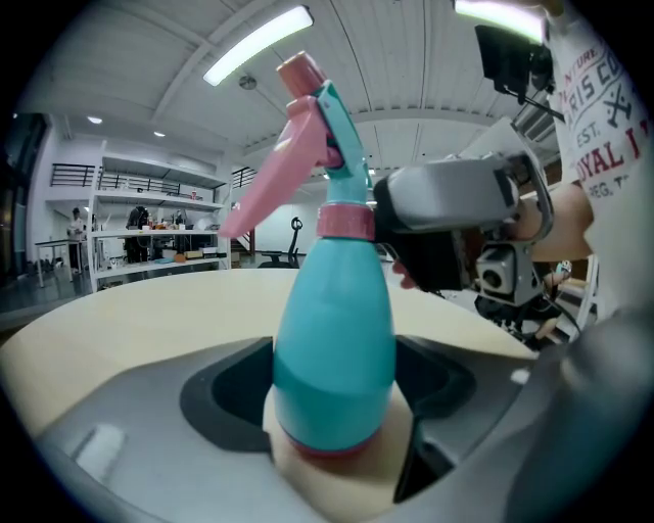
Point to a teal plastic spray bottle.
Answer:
(332,347)

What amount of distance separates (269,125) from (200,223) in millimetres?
2000

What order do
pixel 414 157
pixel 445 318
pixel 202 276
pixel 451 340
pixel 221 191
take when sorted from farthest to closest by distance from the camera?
pixel 414 157
pixel 221 191
pixel 202 276
pixel 445 318
pixel 451 340

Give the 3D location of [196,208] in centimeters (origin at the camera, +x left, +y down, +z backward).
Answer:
(221.6, -89.0, -200.6)

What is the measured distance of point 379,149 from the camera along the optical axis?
2.752m

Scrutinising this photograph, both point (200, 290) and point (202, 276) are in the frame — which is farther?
point (202, 276)

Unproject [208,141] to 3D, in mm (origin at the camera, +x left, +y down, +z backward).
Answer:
(2222, -2217, -1938)

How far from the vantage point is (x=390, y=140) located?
2382 millimetres

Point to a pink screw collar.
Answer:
[345,221]

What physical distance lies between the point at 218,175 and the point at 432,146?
4.248m

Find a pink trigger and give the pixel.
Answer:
[272,194]

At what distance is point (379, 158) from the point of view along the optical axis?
311.7cm

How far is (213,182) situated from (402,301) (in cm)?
302.2

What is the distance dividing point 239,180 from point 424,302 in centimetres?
736.6

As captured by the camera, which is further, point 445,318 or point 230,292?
point 230,292

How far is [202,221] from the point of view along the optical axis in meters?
1.883

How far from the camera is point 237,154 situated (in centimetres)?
253.4

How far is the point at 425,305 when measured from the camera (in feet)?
1.092

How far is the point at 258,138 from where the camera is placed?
93.27 inches

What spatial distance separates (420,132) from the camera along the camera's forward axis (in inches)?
78.39
